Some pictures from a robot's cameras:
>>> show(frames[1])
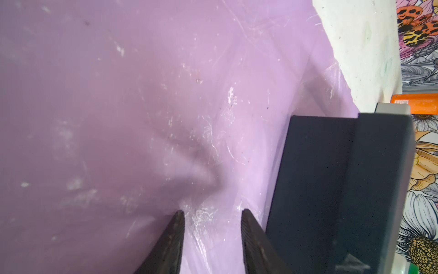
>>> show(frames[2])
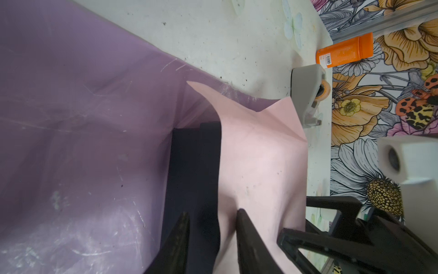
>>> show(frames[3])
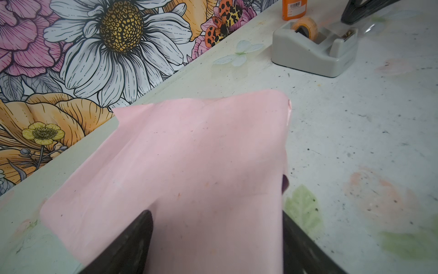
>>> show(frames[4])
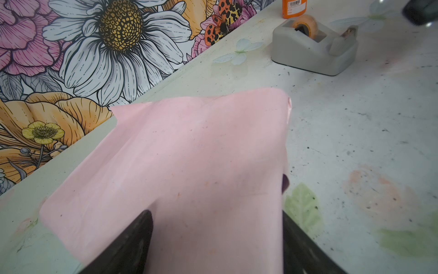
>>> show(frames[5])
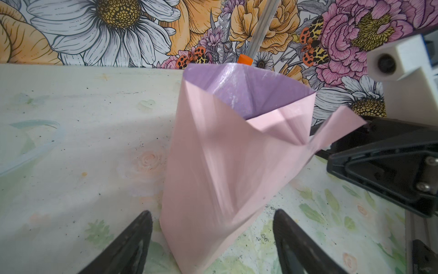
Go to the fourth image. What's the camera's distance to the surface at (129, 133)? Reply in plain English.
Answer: Along the camera's viewing axis, the surface at (129, 133) is 6.7 in out.
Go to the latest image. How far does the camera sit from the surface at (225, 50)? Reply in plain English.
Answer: From where the picture was taken, the surface at (225, 50) is about 27.2 in away.
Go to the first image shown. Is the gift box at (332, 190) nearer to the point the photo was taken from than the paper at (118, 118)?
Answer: No.
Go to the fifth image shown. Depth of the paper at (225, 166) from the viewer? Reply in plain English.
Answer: The paper at (225, 166) has a depth from the camera of 3.5 in.
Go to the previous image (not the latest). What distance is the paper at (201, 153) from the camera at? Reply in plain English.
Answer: The camera is separated from the paper at (201, 153) by 4.5 in.
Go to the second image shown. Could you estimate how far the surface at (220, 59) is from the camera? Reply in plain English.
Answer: The photo places the surface at (220, 59) at a depth of 7.5 in.
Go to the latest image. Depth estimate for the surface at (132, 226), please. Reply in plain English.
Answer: Seen from the camera, the surface at (132, 226) lies at a depth of 3.1 in.
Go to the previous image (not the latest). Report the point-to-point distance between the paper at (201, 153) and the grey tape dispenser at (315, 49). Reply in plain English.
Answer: The actual distance between the paper at (201, 153) and the grey tape dispenser at (315, 49) is close to 9.0 in.
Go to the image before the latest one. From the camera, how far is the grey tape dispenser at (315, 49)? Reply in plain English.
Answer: Measured from the camera, the grey tape dispenser at (315, 49) is 8.8 in away.
